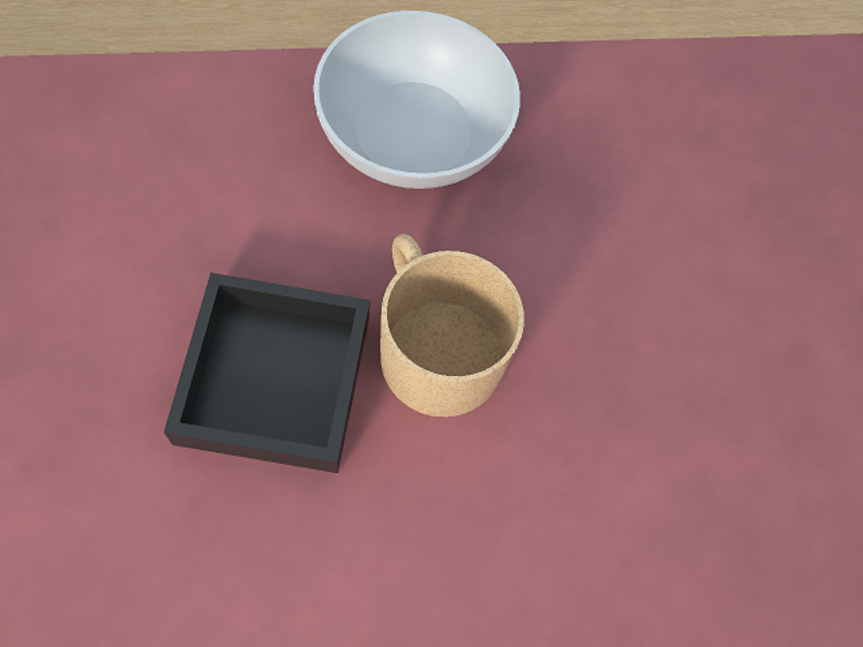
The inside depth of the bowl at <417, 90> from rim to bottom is 4.1 centimeters.
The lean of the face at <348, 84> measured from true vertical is 40°.
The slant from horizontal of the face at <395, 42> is 62°.
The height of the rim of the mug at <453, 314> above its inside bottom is 6.0 centimeters.
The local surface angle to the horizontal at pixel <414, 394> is 89°.
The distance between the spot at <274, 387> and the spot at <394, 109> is 21.5 centimeters.
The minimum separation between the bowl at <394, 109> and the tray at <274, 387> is 7.8 centimeters.
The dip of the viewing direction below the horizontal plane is 66°.
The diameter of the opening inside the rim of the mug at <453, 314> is 7.2 centimeters.
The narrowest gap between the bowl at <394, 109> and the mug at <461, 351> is 4.0 centimeters.
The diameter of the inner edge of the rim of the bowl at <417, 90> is 12.7 centimeters.
